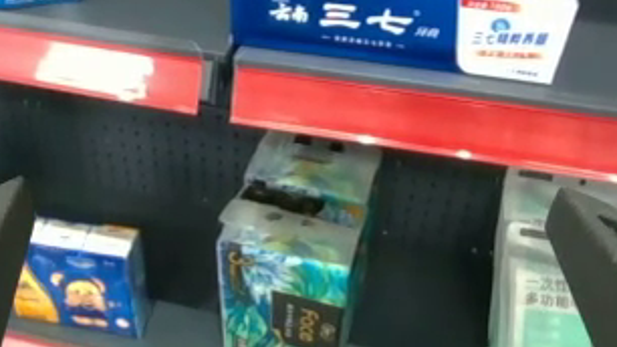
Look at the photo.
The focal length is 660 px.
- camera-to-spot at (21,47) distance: 49.6 centimetres
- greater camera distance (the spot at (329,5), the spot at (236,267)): the spot at (236,267)
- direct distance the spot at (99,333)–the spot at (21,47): 38.4 centimetres
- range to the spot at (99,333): 74.9 centimetres
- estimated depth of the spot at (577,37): 53.7 centimetres
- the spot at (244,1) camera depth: 47.9 centimetres
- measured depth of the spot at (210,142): 87.7 centimetres
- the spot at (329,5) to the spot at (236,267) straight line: 28.9 centimetres
